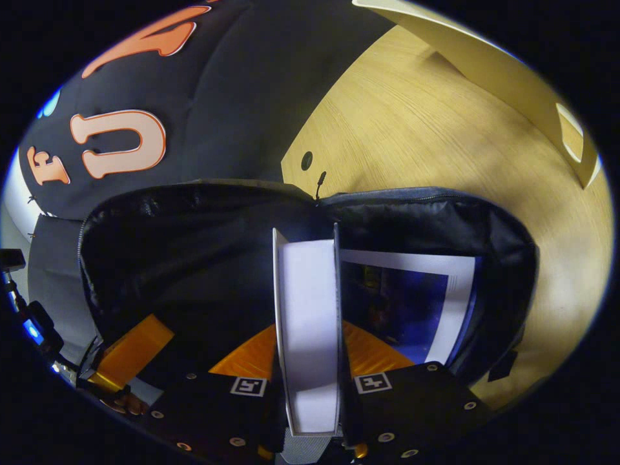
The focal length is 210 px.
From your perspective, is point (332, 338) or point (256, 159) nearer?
point (332, 338)

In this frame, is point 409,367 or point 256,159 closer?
point 409,367

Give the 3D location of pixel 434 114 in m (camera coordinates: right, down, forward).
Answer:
(0.172, -0.184, 0.200)

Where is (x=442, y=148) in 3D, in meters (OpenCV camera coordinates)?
(0.169, -0.122, 0.203)

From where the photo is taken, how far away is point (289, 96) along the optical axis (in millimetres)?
419

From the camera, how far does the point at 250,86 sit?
0.35 metres

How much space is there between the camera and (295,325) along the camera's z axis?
0.10 metres

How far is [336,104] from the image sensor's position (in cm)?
39.9

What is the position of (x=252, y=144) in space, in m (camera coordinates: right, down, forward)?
(-0.171, -0.306, 0.560)

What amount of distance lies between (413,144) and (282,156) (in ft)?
1.67

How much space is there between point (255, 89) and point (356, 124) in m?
0.27

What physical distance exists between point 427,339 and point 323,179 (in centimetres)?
39.9

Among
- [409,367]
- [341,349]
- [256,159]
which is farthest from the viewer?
[256,159]

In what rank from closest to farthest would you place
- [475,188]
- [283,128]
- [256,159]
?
[475,188] → [283,128] → [256,159]

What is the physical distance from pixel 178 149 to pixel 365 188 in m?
0.52

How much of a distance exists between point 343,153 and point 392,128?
13.0cm

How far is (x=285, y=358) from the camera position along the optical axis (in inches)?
3.81

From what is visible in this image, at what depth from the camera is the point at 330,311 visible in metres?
0.10

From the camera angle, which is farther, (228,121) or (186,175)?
(186,175)

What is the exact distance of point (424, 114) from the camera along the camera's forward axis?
0.701 ft

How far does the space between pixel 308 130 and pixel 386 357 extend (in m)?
0.59

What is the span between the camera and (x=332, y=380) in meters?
0.09

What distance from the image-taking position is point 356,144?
0.35 meters
